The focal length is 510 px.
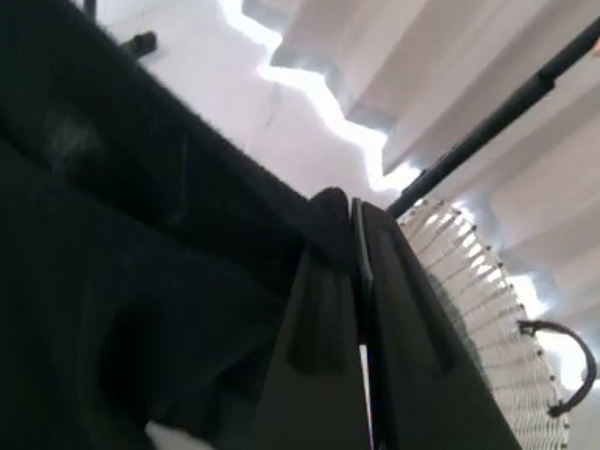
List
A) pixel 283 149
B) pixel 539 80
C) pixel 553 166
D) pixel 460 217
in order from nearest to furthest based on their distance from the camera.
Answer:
pixel 539 80 → pixel 460 217 → pixel 553 166 → pixel 283 149

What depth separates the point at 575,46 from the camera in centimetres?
52.8

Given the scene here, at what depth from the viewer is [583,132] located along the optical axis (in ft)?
3.490

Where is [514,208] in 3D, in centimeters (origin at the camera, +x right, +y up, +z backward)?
(55.3, 4.2, -129.1)

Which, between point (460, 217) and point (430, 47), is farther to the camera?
point (430, 47)

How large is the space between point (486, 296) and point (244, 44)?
964 mm

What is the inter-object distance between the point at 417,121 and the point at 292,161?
0.334m

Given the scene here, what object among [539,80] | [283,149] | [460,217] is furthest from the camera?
[283,149]

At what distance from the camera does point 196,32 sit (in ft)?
4.478

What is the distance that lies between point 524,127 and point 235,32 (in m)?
0.811

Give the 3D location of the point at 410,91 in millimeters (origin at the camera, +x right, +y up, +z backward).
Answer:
(281, 340, -1287)

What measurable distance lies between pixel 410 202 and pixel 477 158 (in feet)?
1.769

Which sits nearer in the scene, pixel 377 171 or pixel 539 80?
pixel 539 80

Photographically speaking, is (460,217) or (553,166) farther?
(553,166)

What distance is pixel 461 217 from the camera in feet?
2.744

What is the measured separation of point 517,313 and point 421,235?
0.203 metres

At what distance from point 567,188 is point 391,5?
588 mm

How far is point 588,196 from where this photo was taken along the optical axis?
1.124 meters

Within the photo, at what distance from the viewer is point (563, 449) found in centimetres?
69.7

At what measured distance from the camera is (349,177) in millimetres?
1355

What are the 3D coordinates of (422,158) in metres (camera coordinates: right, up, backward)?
(0.323, 0.175, -1.329)

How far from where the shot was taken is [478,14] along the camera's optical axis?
1.061 m

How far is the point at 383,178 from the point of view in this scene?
1.394 metres
